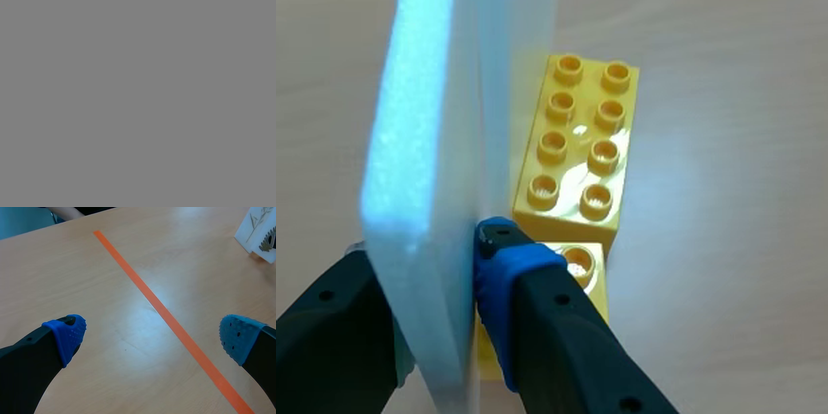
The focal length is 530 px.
**Estimate the camera's range to the knobby yellow brick at (580, 147). Give it in m.**
roughly 0.171 m

**Distance from camera: which is greater, the white foam leaf card at (442, 107) or the spot at (483, 392)?**
the spot at (483, 392)

**What is the distance between the camera and the spot at (485, 301)? Give it in m.**
roughly 0.107 m

**From this vantage point, how far off is the spot at (613, 318)? Give it in m.**
roughly 0.175 m

**So how far away from us is the spot at (692, 207) in this picture? Give it in m.**
roughly 0.197 m

